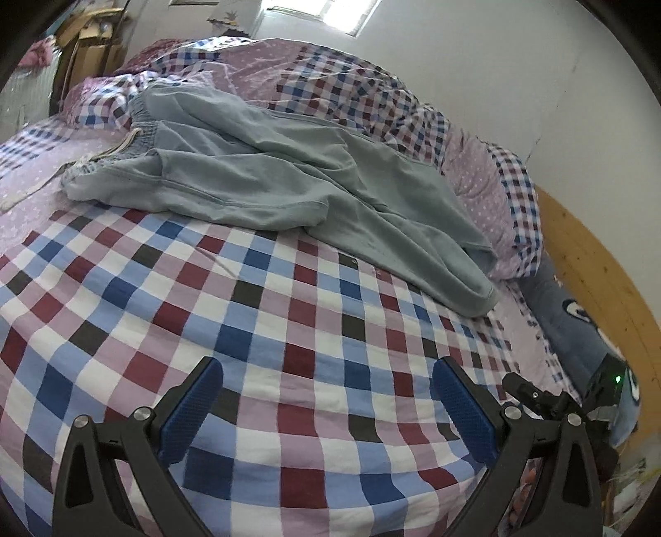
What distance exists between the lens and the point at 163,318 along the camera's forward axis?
172mm

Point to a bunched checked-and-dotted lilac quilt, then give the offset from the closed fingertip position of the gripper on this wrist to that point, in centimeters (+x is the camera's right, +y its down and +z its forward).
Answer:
(330, 87), offset (1.5, -55.6, 38.6)

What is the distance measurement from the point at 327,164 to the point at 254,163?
162 mm

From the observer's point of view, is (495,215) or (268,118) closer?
(268,118)

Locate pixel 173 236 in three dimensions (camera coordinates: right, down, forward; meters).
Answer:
(-0.160, -0.053, 0.232)

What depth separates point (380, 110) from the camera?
1.985 feet

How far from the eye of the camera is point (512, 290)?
28.37 inches

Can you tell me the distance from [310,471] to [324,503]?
0.026 metres

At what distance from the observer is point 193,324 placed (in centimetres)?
18.3

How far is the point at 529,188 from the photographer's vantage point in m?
0.597

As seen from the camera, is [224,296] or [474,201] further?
[474,201]

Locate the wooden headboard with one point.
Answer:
(599,264)

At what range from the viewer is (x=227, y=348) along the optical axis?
0.184 metres

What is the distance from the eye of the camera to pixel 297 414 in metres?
0.165

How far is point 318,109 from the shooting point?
0.511 meters

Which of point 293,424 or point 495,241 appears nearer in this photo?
point 293,424

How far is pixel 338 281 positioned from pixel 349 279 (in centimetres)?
1.9

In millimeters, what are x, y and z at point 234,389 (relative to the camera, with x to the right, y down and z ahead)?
(-64, 73, 163)

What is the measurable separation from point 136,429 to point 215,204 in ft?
0.934
